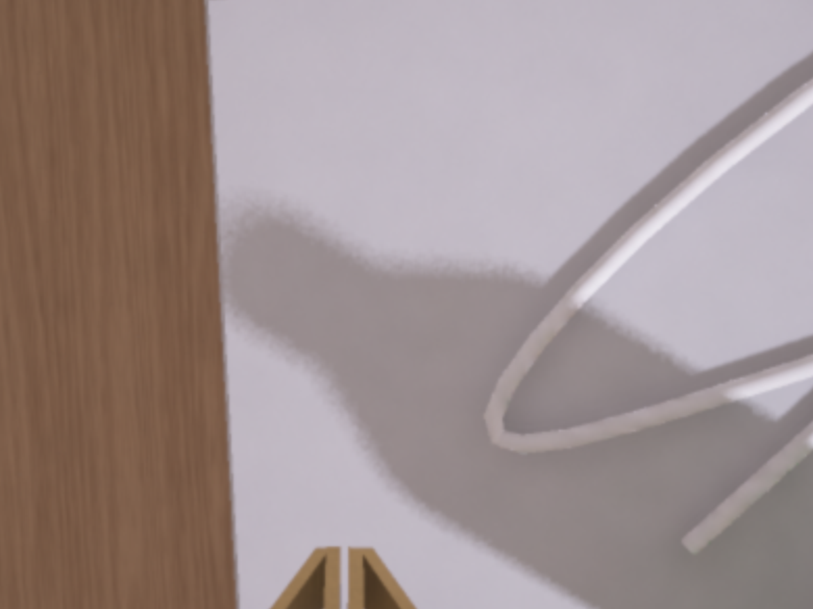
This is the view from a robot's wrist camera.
Work out how much the end effector should move sideways and vertically to point at the spot at (399,71). (Unit: cm) Leave out the unit. Positive means right and down.
(1.4, -4.8)

Looking at this photo, what's the depth of the spot at (399,71)? (Unit: cm) Leave out the unit.
25.1

